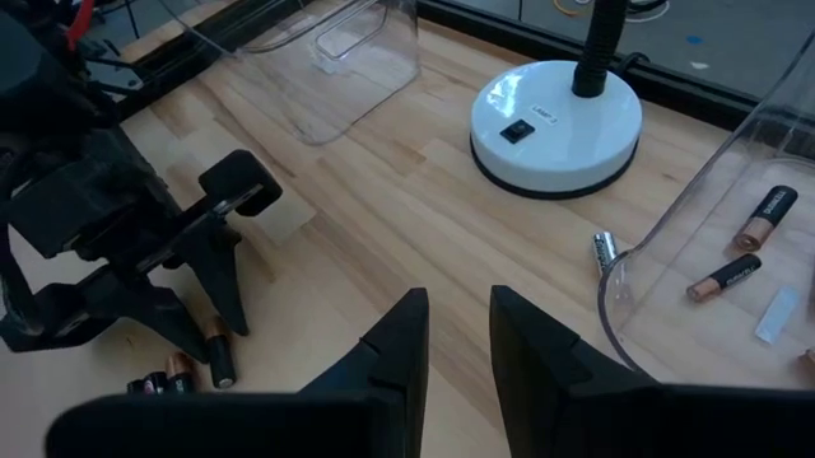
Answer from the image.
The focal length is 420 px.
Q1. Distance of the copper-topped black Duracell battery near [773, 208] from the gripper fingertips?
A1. My estimate: 249 millimetres.

